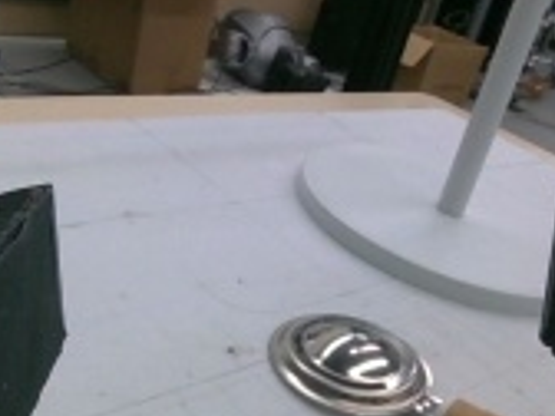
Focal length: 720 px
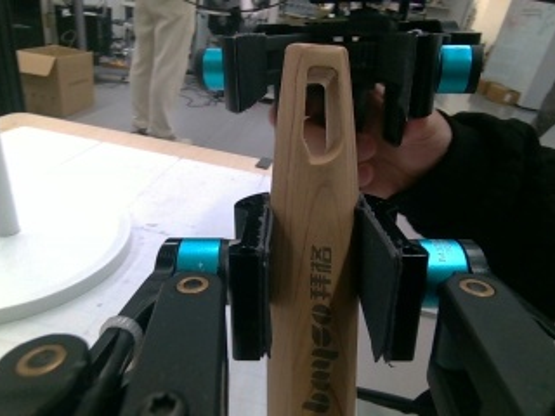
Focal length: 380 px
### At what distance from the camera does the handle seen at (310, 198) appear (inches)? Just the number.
3

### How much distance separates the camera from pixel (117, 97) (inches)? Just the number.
114

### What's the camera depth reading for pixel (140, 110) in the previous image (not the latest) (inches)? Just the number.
22

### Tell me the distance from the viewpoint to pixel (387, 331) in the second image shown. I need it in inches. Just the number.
3

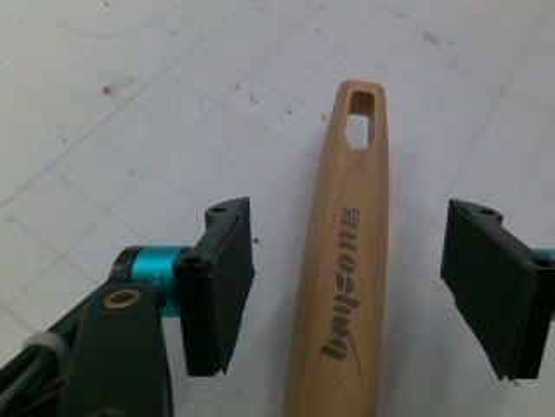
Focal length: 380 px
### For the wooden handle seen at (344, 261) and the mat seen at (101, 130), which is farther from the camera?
mat

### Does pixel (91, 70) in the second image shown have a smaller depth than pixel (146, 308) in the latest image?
no

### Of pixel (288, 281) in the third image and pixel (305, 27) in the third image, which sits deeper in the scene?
pixel (305, 27) in the third image

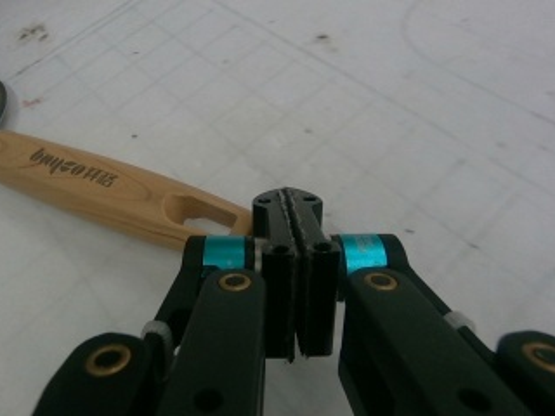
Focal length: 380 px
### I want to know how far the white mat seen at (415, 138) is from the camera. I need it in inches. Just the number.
5

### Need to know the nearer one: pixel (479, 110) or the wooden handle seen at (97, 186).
wooden handle seen at (97, 186)

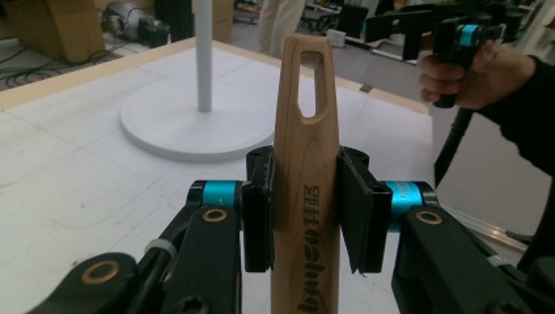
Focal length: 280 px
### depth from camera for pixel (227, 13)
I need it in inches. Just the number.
103

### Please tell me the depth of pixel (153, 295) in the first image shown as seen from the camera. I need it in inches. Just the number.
13

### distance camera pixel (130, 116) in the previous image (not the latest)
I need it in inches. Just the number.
6

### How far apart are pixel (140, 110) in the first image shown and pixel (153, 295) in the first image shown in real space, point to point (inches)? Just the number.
10

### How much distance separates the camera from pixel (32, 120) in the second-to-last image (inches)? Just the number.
6

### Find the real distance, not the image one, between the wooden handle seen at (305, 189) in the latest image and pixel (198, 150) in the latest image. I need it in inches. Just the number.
10

